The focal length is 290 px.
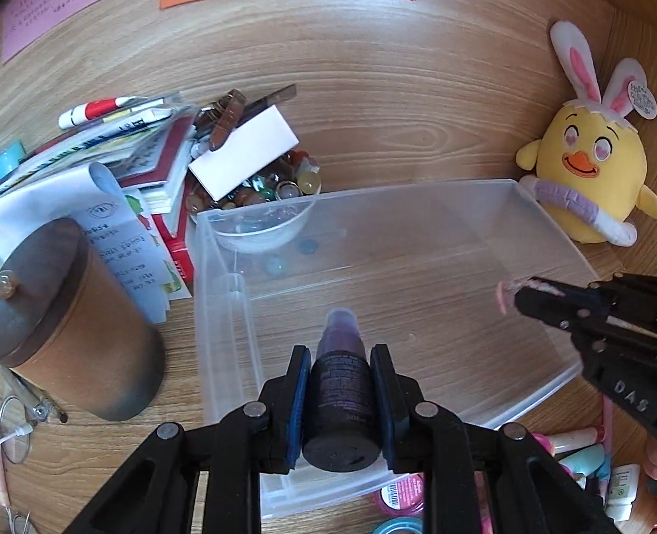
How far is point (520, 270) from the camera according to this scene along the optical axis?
230 millimetres

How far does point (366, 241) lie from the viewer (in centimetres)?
22.7

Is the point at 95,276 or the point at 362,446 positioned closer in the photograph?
the point at 362,446

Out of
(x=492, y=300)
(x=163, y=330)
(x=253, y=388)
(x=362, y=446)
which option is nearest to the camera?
(x=362, y=446)

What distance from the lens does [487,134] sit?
29.3cm

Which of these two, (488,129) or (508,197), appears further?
(488,129)

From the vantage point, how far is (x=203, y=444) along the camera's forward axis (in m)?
0.065

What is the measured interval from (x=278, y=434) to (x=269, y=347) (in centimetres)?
12.9

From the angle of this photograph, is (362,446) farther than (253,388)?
No

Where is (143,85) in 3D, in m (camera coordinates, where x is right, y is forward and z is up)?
(-0.158, 0.174, 0.155)

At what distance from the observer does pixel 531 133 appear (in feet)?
0.972

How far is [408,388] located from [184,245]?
0.568ft

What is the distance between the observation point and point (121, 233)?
0.151 m

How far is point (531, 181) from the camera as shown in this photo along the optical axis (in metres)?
0.275

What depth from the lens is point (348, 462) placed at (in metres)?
0.079

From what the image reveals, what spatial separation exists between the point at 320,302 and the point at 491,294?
0.148 meters

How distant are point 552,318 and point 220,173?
0.747 ft

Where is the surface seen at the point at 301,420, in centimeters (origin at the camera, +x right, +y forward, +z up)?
(-0.9, 8.1, -4.7)

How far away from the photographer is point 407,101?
0.818ft

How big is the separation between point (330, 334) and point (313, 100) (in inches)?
8.38

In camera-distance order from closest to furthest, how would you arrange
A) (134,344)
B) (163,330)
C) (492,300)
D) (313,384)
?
(313,384)
(134,344)
(163,330)
(492,300)

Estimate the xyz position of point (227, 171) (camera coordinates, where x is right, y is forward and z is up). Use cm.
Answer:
(-7.0, 18.6, 6.6)

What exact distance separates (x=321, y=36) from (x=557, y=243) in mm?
256
